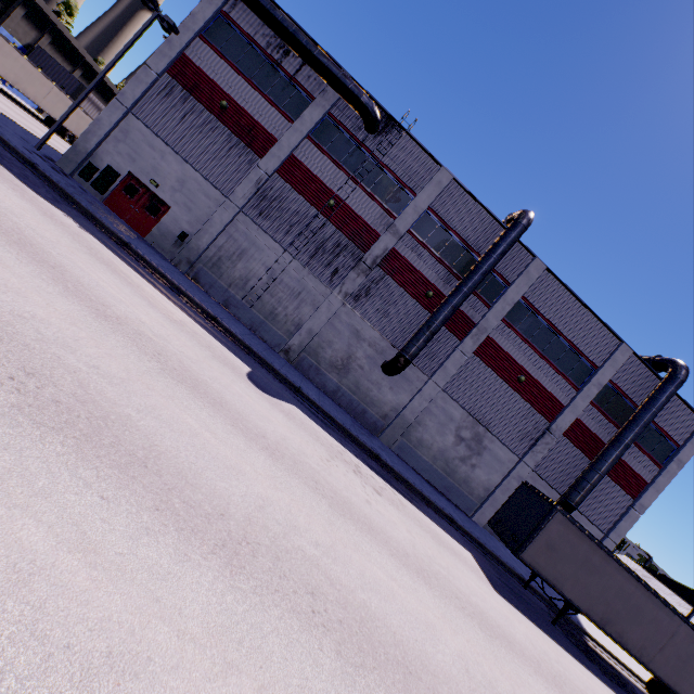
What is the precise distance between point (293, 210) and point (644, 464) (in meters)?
27.9

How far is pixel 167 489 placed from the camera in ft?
15.5

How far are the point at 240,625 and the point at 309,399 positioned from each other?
496 inches

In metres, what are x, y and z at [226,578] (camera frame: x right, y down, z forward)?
(-1.46, 2.80, 4.19)

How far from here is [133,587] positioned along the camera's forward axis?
3.30 m

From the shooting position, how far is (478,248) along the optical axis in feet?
70.2

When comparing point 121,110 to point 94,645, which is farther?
point 121,110

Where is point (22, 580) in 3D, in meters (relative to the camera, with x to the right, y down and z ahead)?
(-2.54, 1.83, 2.71)

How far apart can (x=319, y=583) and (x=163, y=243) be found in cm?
2019

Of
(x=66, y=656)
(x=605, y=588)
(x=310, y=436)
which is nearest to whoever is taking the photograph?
(x=66, y=656)

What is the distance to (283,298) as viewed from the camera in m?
20.7

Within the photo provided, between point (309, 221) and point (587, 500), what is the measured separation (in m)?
25.2

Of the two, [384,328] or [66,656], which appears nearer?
[66,656]

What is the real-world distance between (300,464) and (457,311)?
15.7 m

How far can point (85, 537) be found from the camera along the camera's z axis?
11.0 ft

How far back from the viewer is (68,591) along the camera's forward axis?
9.46 feet

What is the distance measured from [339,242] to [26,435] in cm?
1865

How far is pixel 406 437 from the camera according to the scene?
71.1 ft

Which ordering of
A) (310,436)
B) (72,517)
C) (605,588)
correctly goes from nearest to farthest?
(72,517)
(310,436)
(605,588)

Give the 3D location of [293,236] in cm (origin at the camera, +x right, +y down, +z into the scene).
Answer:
(-317, -651, 2052)

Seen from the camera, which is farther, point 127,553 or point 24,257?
point 24,257

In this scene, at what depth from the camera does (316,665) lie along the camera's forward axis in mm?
4090

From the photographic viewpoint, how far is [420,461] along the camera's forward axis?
21812 millimetres
